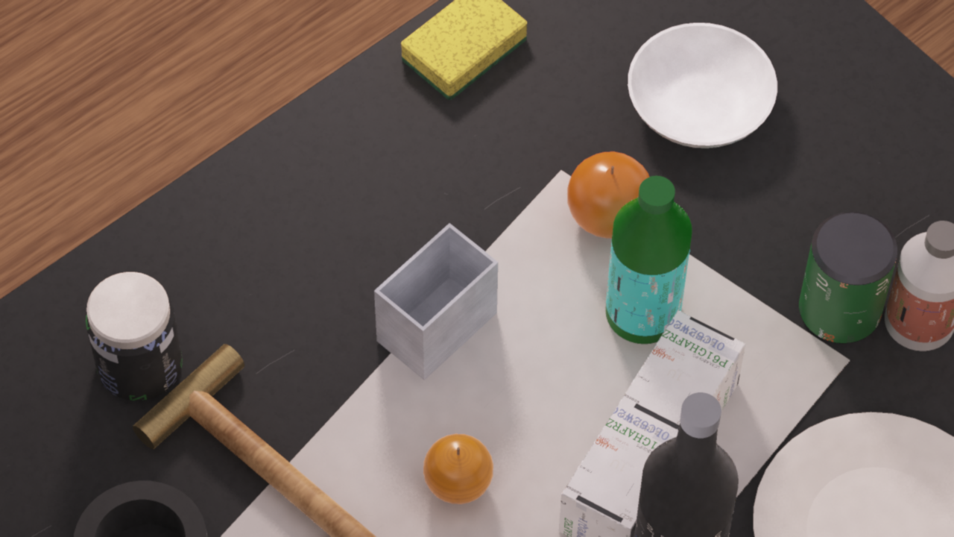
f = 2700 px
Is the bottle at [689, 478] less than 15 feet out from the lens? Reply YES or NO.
YES
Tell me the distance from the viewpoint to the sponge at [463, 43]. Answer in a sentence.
Seen from the camera, the sponge at [463, 43] lies at a depth of 8.3 feet.
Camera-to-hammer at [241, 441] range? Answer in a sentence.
In this image, the depth of the hammer at [241, 441] is roughly 7.6 feet.
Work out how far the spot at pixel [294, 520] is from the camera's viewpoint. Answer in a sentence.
The estimated depth of the spot at pixel [294, 520] from the camera is 7.6 feet.
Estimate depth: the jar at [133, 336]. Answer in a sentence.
The distance between the lens and the jar at [133, 336] is 7.5 feet.
